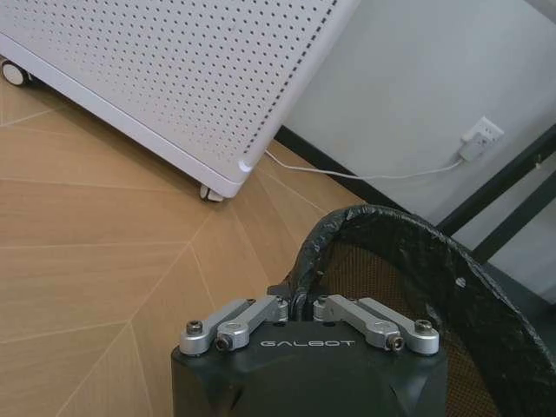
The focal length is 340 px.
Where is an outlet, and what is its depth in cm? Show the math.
Location: (485, 134)
Edges: (469, 130), (486, 148)
Apparent size = √((486 - 469)² + (148 - 130)²) = 25 px
Actual size ≈ 7.5 cm
Distance from the camera = focal length × actual size / apparent size = 340 × 7.5 / 25 = 102.0 cm
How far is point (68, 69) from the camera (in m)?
0.655
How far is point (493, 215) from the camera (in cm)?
115.6
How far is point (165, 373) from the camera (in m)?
0.476
